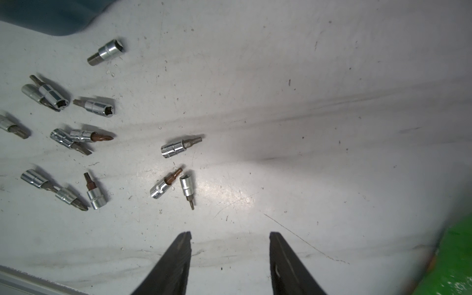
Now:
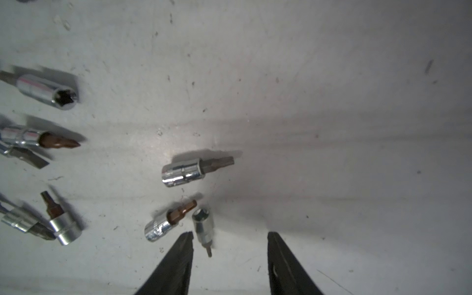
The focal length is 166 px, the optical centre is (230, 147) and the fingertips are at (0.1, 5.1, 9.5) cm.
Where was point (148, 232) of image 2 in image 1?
[152, 193]
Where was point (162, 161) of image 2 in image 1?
[161, 145]
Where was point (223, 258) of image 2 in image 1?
[202, 212]
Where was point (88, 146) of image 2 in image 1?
[117, 140]
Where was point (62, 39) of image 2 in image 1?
[109, 81]
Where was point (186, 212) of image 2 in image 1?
[176, 176]
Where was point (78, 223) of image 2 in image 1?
[104, 196]
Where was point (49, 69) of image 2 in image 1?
[100, 97]
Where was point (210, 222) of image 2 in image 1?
[191, 181]
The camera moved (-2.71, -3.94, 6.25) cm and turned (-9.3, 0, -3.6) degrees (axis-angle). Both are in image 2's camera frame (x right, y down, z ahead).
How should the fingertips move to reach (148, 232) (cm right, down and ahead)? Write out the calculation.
Same point in image 1: (152, 193)
Lens distortion: small
With the camera's turn undone = (152, 193) rotated by (9.3, 0, 3.6) degrees = (152, 160)
Shift in y = 160 - 232 = -72 px
Pixels from centre = 160 - 147 = 13 px
Depth = (focal length · move down - pixels from centre · move ahead) / shift = (166 · (-3.94) - 13 · 6.25) / (-72) = (-654.04 - 81.25) / (-72) = -735.29 / (-72) = 10.2 cm
Right of the camera ≈ -5.0 cm
Down from the camera ≈ 4.9 cm
From the fingertips = (right, down, depth) - fingertips = (-5.0, 4.9, 10.2) - (0.1, 5.1, 9.5) = (-5.1, -0.2, 0.7) cm
If I closed now, would that point be between the fingertips? no
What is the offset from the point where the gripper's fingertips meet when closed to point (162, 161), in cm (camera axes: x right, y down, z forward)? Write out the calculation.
Same point in image 1: (161, 145)
Lens distortion: small
With the camera's turn undone = (161, 145) rotated by (9.3, 0, 3.6) degrees = (161, 113)
Shift in y = 113 - 161 = -48 px
Pixels from centre = 113 - 147 = -34 px
Depth = (focal length · move down - pixels from centre · move ahead) / shift = (166 · (-3.94) - (-34) · 6.25) / (-48) = (-654.04 - (-212.5)) / (-48) = -441.54 / (-48) = 9.2 cm
Right of the camera = (x - centre x) · depth / focal length = (162 - 230) · 9.2 / 166 = -3.8 cm
Down from the camera = (y - centre y) · depth / focal length = (161 - 147) · 9.2 / 166 = 0.8 cm
From the fingertips = (right, down, depth) - fingertips = (-3.8, 0.8, 9.2) - (0.1, 5.1, 9.5) = (-3.9, -4.3, -0.3) cm
If I closed now, would that point be between the fingertips? no
